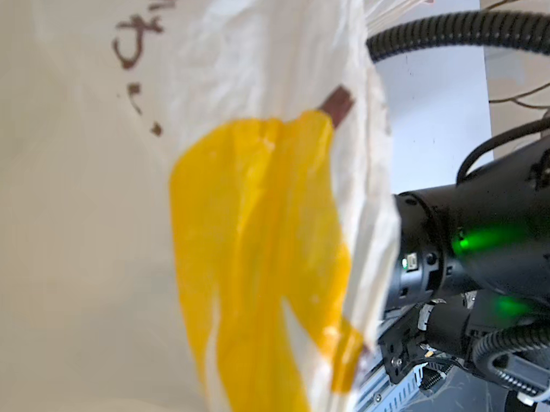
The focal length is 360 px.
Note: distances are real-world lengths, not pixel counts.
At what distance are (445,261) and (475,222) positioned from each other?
22mm

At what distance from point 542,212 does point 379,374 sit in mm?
398

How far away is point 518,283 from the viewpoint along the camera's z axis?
0.13 meters

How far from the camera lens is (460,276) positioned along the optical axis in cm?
16.4

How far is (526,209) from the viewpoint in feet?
0.40

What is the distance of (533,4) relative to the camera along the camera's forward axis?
58.0 cm

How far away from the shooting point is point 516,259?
12.8 centimetres

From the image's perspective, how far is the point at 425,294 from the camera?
16.5 cm

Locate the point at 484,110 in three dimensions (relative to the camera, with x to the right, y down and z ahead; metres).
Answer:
(0.334, -0.140, 0.596)

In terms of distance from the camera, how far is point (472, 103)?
57.2 cm

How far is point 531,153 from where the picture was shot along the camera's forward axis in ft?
0.43

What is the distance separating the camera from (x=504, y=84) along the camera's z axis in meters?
0.64

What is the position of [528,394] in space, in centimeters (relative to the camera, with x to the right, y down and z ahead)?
(13.5, 9.5, 18.7)

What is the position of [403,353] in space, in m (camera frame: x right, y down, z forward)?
(0.171, 0.185, 0.471)
